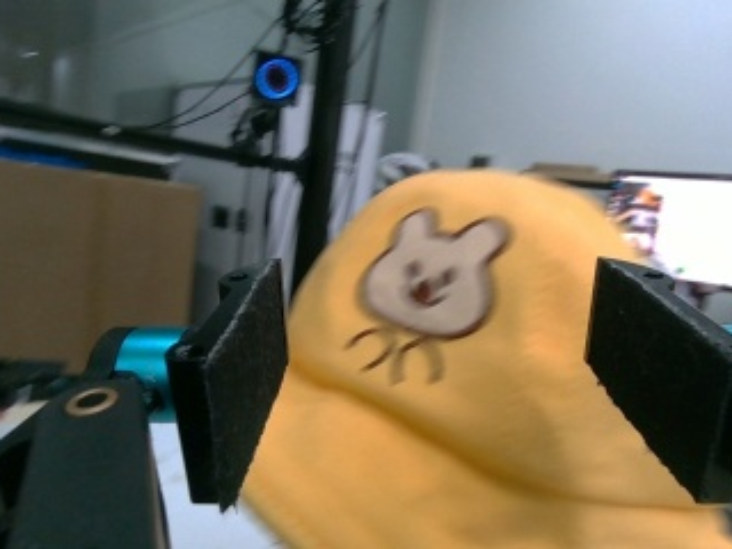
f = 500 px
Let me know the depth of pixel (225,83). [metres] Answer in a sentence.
The depth is 2.47 m.
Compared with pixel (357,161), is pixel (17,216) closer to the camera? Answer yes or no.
yes
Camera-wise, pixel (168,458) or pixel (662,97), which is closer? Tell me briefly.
Closer: pixel (168,458)
